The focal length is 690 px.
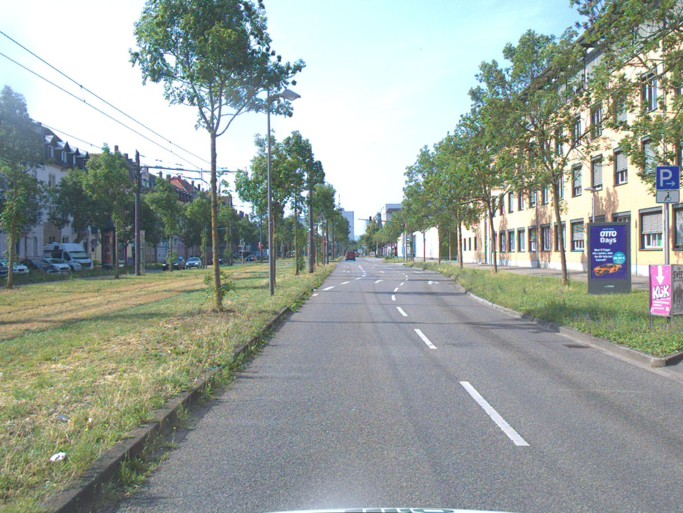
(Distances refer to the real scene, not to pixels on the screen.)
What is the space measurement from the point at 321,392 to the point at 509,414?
2.22m

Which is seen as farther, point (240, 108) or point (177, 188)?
point (177, 188)

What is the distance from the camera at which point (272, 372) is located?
29.8 ft

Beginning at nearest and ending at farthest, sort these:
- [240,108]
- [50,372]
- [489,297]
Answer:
[50,372]
[240,108]
[489,297]

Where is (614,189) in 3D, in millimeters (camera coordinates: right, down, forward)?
(15752, -3698, 39237)

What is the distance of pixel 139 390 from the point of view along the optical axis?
6.87 meters

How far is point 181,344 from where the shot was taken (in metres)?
10.7

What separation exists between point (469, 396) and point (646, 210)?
31.3 metres

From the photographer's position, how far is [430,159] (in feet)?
186

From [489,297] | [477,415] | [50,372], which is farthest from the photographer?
[489,297]

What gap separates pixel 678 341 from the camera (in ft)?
35.6

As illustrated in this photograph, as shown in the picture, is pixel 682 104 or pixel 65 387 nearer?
pixel 65 387

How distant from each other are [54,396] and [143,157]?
4286 centimetres

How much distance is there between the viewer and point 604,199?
40807mm

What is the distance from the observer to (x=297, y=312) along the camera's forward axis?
1817cm

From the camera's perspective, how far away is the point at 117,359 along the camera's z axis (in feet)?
31.8

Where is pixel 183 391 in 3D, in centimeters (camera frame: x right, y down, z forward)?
(-158, 129, 694)

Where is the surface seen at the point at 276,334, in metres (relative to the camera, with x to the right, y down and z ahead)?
(-1.24, 1.42, 13.27)

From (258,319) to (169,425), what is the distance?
8.62 metres

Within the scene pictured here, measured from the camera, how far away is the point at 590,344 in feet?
41.1

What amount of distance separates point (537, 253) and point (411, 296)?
32.1m

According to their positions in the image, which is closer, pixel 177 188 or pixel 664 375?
pixel 664 375

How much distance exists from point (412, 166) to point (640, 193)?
825 inches
